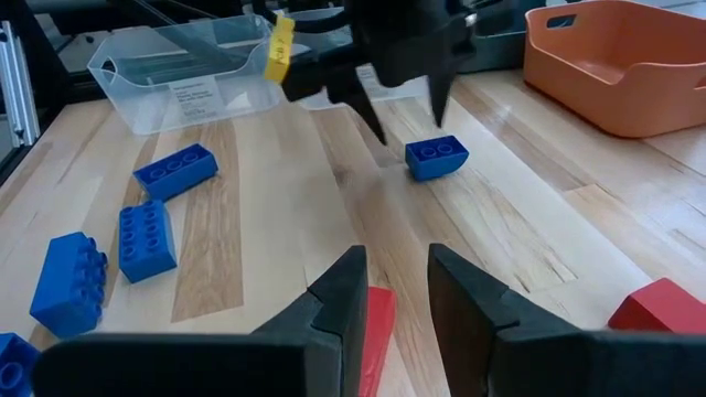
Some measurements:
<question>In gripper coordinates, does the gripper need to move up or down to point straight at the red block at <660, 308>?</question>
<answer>down</answer>
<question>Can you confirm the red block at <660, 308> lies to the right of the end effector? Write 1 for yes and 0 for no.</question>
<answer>1</answer>
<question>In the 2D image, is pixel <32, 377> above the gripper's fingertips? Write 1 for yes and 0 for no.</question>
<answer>0</answer>
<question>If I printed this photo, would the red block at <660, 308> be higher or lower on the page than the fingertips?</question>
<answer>lower</answer>
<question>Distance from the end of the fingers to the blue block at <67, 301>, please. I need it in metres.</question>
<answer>about 0.211 m</answer>
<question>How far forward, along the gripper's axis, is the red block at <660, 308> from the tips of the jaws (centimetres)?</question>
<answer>about 6.0 cm</answer>
